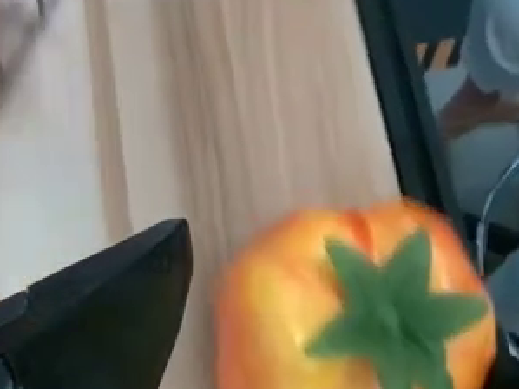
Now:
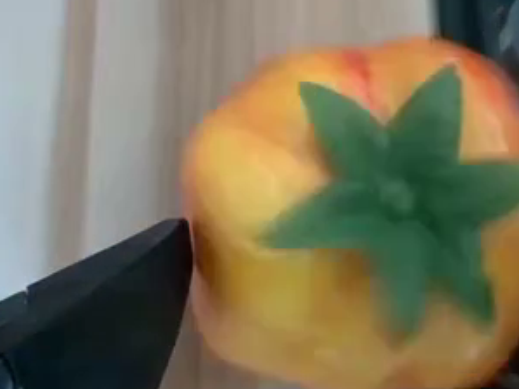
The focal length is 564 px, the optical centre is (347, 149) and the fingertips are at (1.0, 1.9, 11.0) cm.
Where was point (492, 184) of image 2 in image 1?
[451, 311]
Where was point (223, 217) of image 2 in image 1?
[261, 332]
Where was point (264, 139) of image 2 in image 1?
[291, 273]
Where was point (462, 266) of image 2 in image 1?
[433, 369]
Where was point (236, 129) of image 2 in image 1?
[270, 264]
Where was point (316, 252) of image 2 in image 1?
[331, 359]
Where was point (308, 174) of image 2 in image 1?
[325, 300]
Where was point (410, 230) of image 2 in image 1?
[398, 343]
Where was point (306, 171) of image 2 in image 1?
[324, 298]
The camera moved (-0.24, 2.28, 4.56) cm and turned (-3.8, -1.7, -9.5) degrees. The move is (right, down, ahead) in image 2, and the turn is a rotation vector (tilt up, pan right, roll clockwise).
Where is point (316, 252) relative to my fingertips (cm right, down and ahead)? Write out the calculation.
In image 1: (331, 359)
Lens distortion: small
With the camera's turn undone = (331, 359) rotated by (3.8, 1.7, 9.5) degrees = (317, 313)
Disparity in y = 313 - 252 = 61 px
Pixels from centre = 313 - 149 = 164 px
Depth = (focal length · move down - pixels from centre · move ahead) / disparity = (564 · 2.28 - 164 · 4.56) / 61 = (1285.92 - 747.84) / 61 = 538.08 / 61 = 8.8 cm
Right of the camera = (x - centre x) · depth / focal length = (316 - 347) · 8.8 / 564 = -0.5 cm
Down from the camera = (y - centre y) · depth / focal length = (252 - 149) · 8.8 / 564 = 1.6 cm
From the fingertips = (right, down, depth) - fingertips = (-0.5, 1.6, 8.8) - (1.0, 1.9, 11.0) = (-1.5, -0.3, -2.2) cm
Between the fingers? yes
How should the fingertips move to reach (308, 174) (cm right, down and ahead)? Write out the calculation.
In image 1: (325, 300)
Lens distortion: small
With the camera's turn undone = (325, 300) rotated by (3.8, 1.7, 9.5) degrees = (321, 256)
Disparity in y = 256 - 174 = 82 px
Pixels from centre = 256 - 149 = 107 px
Depth = (focal length · move down - pixels from centre · move ahead) / disparity = (564 · 2.28 - 107 · 4.56) / 82 = (1285.92 - 487.92) / 82 = 798 / 82 = 9.7 cm
Right of the camera = (x - centre x) · depth / focal length = (308 - 347) · 9.7 / 564 = -0.7 cm
Down from the camera = (y - centre y) · depth / focal length = (174 - 149) · 9.7 / 564 = 0.4 cm
From the fingertips = (right, down, depth) - fingertips = (-0.7, 0.4, 9.7) - (1.0, 1.9, 11.0) = (-1.7, -1.5, -1.3) cm
Between the fingers? maybe
